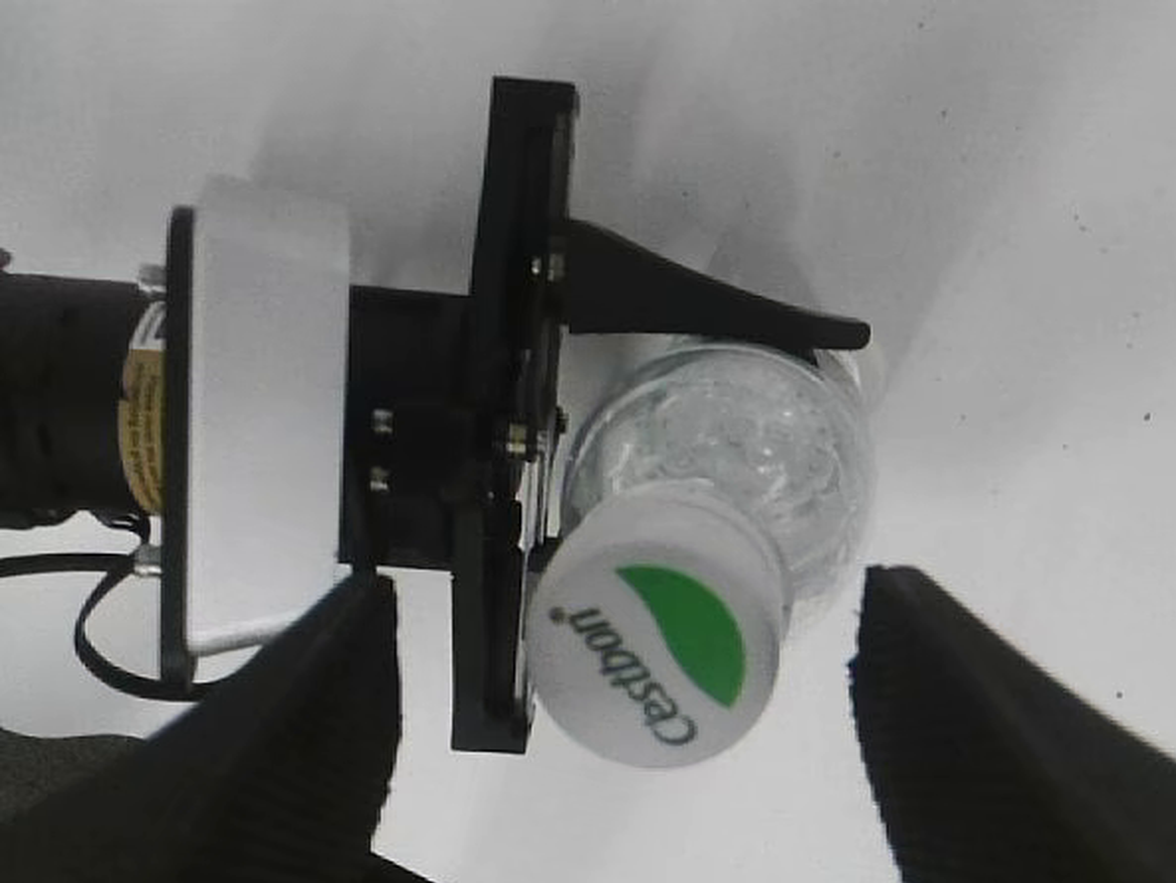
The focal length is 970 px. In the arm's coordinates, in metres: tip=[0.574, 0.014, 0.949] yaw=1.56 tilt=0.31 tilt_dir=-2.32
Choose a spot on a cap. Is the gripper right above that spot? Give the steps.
Cap: pixel (661, 628)
Going straight down, the gripper lands at: (629, 644)
Offset right in the image: about 0.006 m
Offset up in the image: about 0.008 m
Image right, in the arm's axes = (cos(yaw), sin(yaw)) = (cos(1.56), sin(1.56)) = (0.011, 1.000)
Image up, in the arm's axes = (-sin(yaw), cos(yaw)) = (-1.000, 0.011)
Move = offset right * image right + offset up * image up = 0.006 * (0.011, 1.000) + 0.008 * (-1.000, 0.011) = (-0.008, 0.006) m
Goal = tip + move = (0.574, 0.014) + (-0.008, 0.006) = (0.566, 0.020) m
Distance to move = sqrt((-0.008)^2 + 0.006^2) = 0.010 m
Lined up (within 0.02 m)? 0.010 < 0.02, so yes
